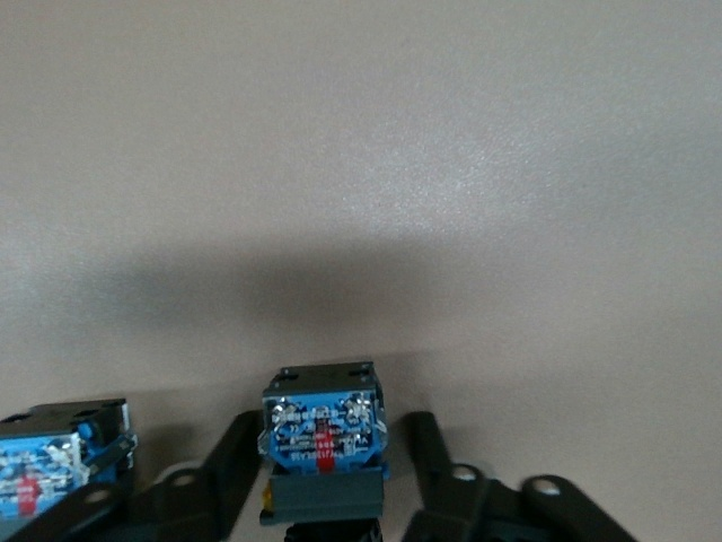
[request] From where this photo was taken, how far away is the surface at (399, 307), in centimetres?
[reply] 15 cm
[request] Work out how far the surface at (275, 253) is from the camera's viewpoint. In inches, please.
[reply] 6 in
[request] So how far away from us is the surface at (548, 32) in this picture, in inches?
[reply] 6 in
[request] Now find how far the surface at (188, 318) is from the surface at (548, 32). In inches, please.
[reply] 6 in
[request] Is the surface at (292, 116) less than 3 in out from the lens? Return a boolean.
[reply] false
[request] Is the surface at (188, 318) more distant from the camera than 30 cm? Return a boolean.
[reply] false
